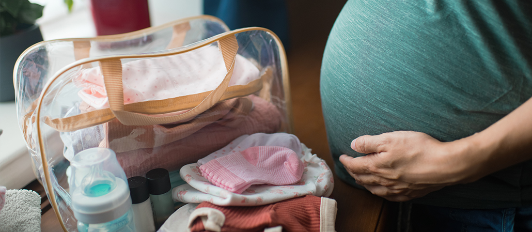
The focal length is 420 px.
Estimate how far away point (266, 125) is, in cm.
55.7
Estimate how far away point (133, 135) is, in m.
0.447
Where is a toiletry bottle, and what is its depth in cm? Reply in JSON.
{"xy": [160, 195], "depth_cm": 45.1}
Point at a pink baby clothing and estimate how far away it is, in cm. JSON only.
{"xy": [166, 77], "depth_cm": 47.8}
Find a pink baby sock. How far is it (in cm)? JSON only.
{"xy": [253, 168], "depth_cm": 47.3}
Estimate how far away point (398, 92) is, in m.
0.444
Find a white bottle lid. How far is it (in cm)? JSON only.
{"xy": [102, 204], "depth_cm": 38.2}
